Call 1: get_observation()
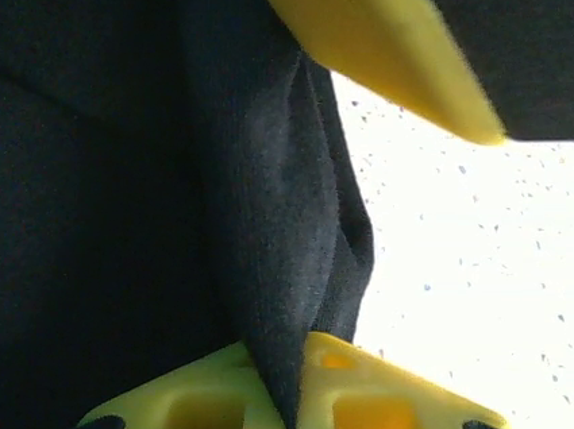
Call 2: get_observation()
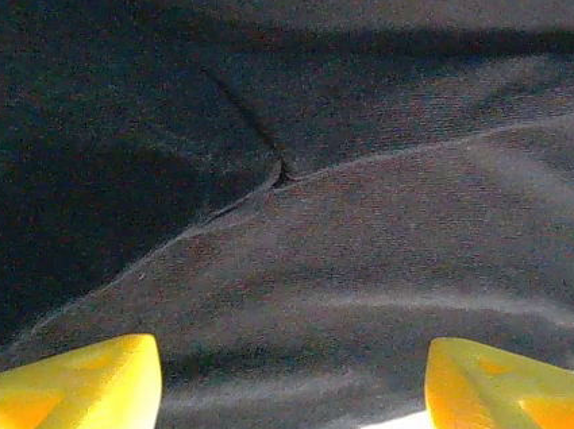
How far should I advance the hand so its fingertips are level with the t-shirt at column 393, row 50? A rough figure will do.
79 mm.
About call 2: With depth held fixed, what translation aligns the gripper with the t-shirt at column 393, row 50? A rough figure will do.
28 mm right; 36 mm up.
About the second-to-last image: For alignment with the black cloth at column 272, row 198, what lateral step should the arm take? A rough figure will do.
3 mm left.
